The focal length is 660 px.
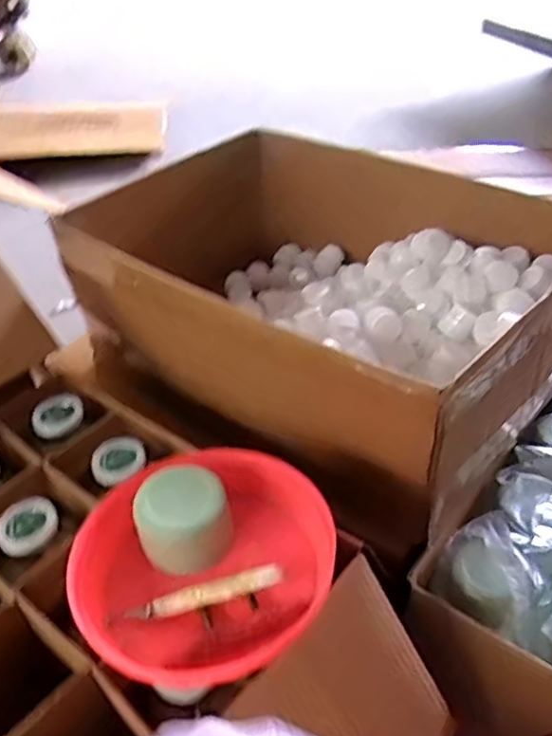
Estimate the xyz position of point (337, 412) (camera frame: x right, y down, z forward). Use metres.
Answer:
(0.065, 0.047, 0.699)

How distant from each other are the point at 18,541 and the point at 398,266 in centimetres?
63.7

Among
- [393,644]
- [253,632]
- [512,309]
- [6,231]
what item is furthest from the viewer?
[6,231]

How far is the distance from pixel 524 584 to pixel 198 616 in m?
0.39

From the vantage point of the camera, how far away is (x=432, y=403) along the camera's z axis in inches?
24.38

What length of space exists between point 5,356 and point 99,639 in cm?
41.3

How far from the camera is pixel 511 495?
2.753ft

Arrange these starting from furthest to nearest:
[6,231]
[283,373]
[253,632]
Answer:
[6,231] > [283,373] > [253,632]

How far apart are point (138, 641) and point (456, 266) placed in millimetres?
641

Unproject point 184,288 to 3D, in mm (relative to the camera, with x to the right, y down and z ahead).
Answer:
(-100, -86, 728)

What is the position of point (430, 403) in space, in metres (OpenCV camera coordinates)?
(0.146, 0.034, 0.621)

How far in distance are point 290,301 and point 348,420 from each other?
307 millimetres

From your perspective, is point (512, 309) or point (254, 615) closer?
point (254, 615)

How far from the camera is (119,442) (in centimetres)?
73.3

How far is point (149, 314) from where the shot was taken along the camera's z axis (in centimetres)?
79.5

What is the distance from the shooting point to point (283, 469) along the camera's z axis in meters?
0.63

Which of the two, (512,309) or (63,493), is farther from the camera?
(512,309)

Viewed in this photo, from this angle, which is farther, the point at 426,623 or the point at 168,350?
the point at 168,350

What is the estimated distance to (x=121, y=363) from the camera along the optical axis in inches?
39.82

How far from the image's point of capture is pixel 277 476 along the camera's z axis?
629mm

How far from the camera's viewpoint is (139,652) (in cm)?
53.6

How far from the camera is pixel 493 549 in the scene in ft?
2.44

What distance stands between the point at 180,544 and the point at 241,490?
0.285 ft
